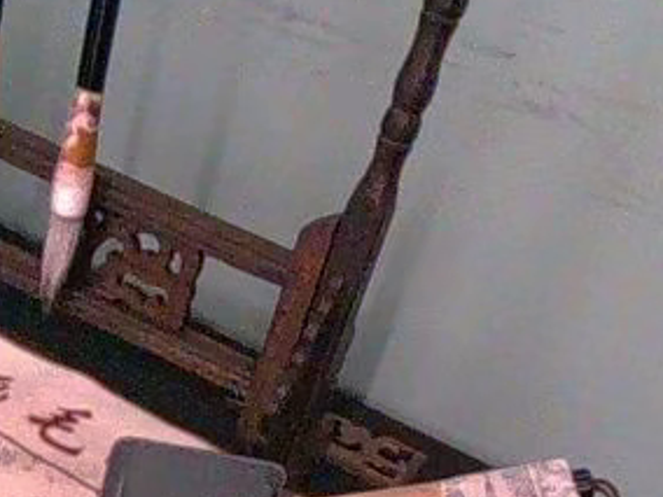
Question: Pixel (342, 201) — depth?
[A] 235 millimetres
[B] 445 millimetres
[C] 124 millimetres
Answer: [B] 445 millimetres

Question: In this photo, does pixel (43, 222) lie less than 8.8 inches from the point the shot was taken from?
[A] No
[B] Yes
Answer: [A] No

